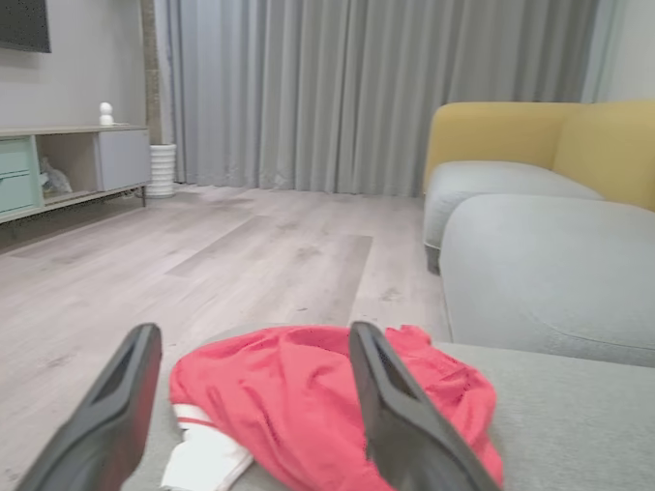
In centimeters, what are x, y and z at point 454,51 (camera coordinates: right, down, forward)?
(85.2, -132.5, 358.2)

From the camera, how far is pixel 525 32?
3504 millimetres

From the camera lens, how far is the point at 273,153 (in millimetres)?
3893

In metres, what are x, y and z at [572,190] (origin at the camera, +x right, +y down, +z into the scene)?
(0.871, -0.189, 1.871)

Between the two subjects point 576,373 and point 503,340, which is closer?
point 576,373

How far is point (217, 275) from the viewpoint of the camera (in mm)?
1780

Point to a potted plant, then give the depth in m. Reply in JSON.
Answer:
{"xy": [151, 62], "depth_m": 3.126}

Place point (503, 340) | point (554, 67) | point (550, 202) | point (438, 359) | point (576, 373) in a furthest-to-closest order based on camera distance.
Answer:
point (554, 67), point (550, 202), point (503, 340), point (576, 373), point (438, 359)

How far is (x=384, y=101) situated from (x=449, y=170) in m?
1.430

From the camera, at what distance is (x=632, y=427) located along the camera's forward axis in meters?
0.350

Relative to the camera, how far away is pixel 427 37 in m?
3.579

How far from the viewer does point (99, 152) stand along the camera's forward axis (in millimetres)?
2441

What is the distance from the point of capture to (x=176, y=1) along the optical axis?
371.4 centimetres

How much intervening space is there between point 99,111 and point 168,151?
0.510m

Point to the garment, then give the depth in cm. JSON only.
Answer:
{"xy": [303, 409], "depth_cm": 27.8}

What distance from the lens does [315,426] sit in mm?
270

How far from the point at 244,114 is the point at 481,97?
1739 mm

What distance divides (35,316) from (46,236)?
1.055 metres

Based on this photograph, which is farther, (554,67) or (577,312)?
(554,67)
